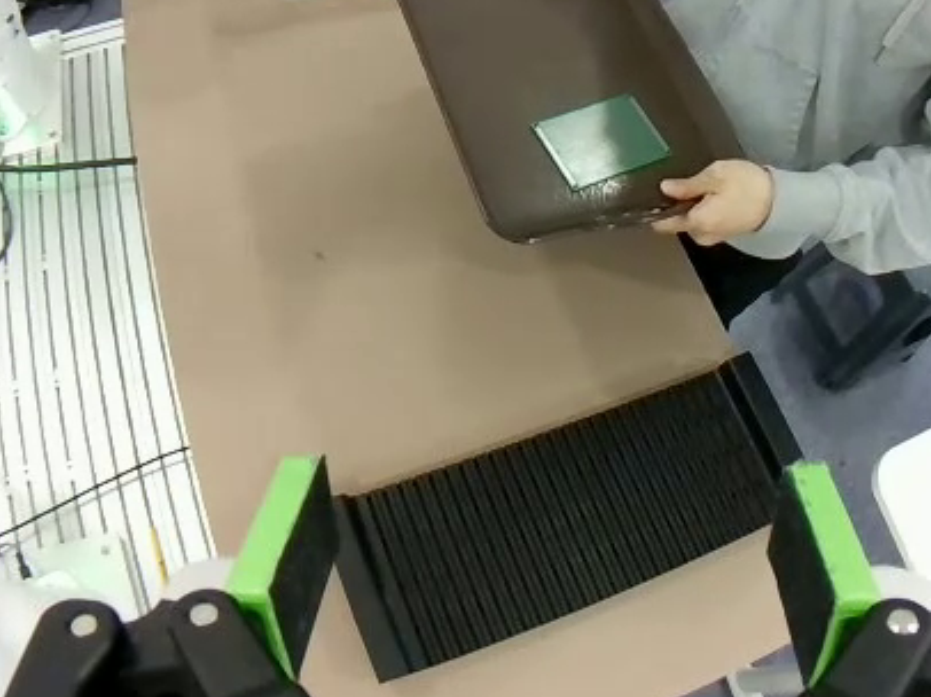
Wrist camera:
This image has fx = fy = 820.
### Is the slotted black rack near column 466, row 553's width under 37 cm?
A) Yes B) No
A

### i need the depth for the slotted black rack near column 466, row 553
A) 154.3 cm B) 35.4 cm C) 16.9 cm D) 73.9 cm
D

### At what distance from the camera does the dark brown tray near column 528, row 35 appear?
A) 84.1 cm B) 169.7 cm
A

